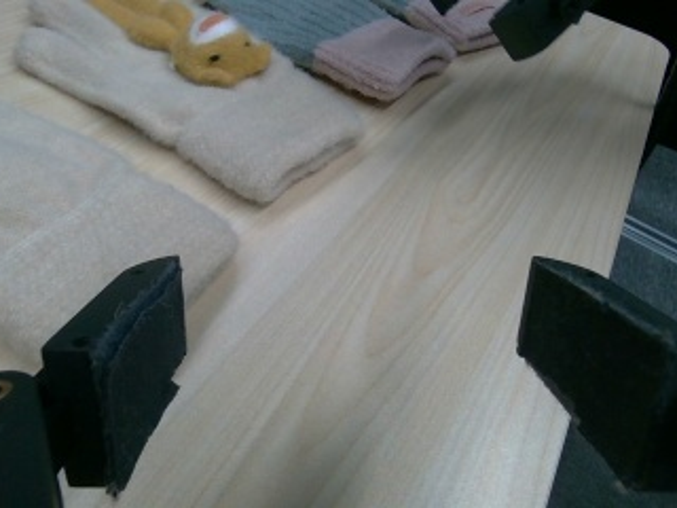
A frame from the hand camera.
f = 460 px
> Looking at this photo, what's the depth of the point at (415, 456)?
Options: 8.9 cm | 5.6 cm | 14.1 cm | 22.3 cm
14.1 cm
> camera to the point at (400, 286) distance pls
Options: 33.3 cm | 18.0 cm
18.0 cm
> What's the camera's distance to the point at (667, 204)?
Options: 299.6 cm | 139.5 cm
139.5 cm
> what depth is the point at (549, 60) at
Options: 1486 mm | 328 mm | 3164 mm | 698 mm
328 mm
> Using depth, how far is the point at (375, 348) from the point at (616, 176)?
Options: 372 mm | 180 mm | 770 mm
180 mm
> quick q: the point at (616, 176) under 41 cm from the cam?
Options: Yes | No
Yes
